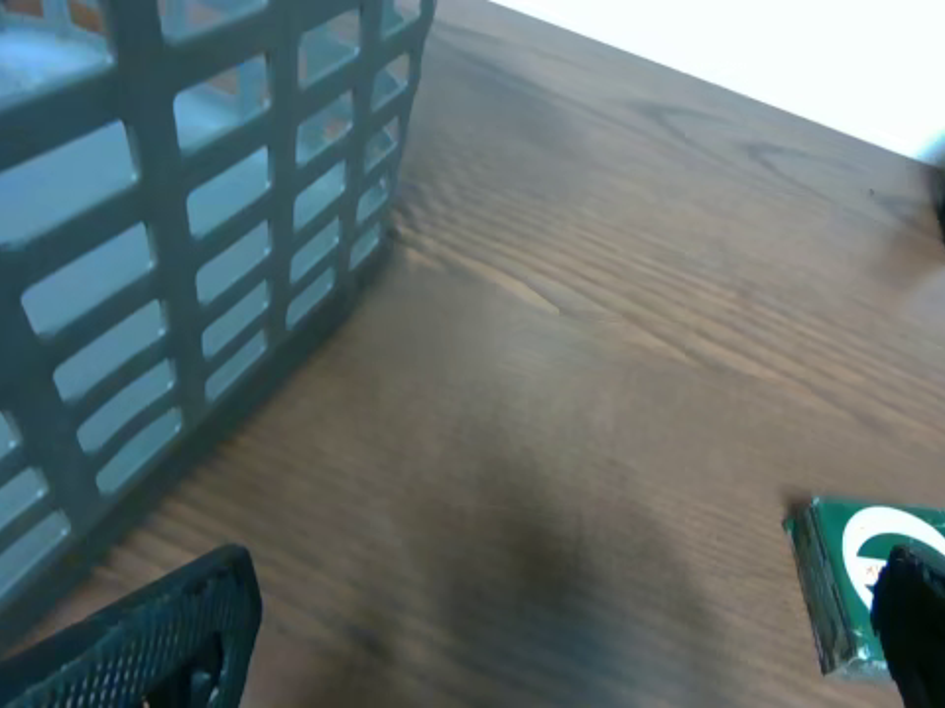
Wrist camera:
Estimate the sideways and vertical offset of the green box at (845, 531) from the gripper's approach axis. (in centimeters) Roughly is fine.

Move the gripper 11cm to the right and 10cm down.

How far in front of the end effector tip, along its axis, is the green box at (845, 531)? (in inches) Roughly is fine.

5in in the pointing direction.

